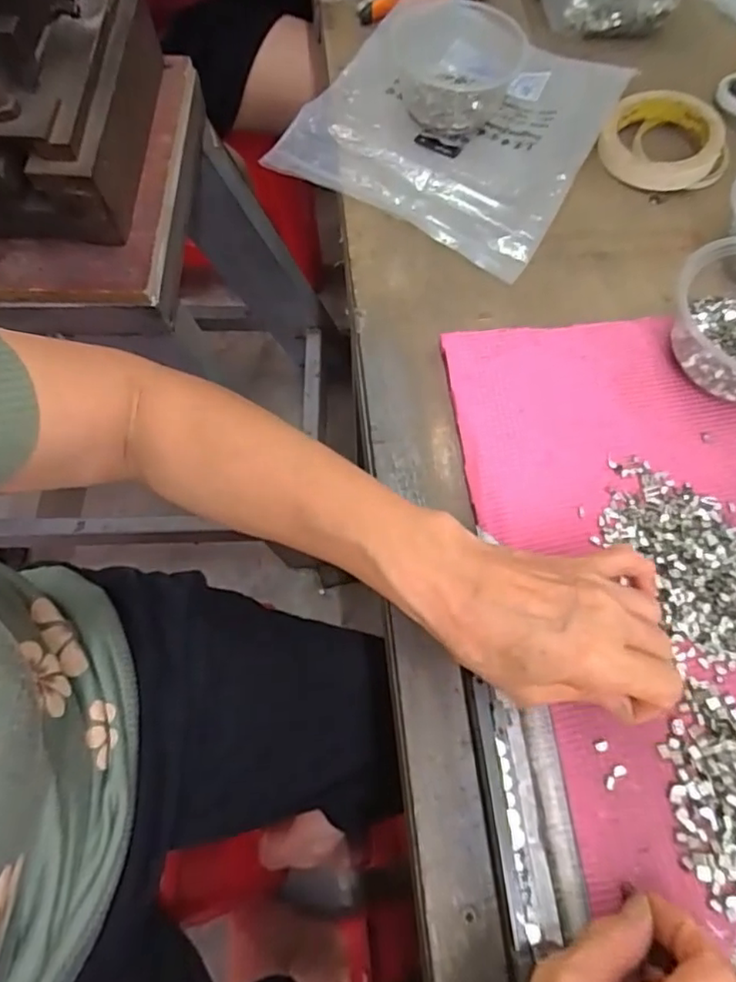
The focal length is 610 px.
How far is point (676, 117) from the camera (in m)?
0.52
